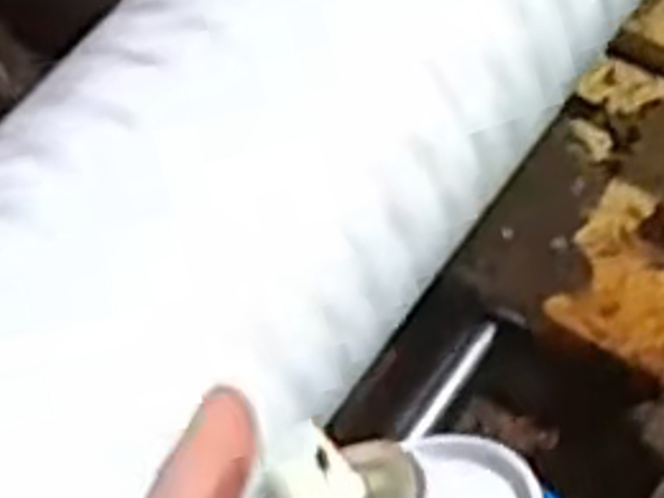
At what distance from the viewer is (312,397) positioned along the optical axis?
0.54 metres

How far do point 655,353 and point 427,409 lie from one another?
4.77 inches

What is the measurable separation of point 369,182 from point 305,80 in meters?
0.04

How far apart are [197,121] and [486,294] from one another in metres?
0.27

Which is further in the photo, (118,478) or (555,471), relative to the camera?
(555,471)

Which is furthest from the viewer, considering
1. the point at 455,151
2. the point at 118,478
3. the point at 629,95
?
the point at 629,95

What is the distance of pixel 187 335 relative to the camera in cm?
51.6

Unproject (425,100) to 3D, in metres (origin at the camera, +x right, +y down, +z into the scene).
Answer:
(0.035, -0.055, 0.571)

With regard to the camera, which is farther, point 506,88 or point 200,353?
point 506,88

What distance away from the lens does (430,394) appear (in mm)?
780

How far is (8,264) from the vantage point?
0.50 m

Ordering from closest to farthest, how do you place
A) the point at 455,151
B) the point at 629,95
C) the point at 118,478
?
the point at 118,478 < the point at 455,151 < the point at 629,95

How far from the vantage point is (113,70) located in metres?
0.55

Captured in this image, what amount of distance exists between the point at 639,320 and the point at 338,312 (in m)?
0.24

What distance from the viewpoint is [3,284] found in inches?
19.71

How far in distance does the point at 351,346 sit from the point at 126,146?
0.11 m

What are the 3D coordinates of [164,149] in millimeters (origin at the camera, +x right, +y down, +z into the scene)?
(-55, -33, 527)

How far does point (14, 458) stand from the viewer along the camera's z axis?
1.609ft

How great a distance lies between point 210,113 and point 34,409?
0.380ft

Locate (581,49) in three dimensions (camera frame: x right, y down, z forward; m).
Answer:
(0.101, -0.081, 0.618)

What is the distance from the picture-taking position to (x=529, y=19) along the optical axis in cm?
59.9

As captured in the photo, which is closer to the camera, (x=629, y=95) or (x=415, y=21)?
(x=415, y=21)

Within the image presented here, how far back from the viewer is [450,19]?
0.58 meters
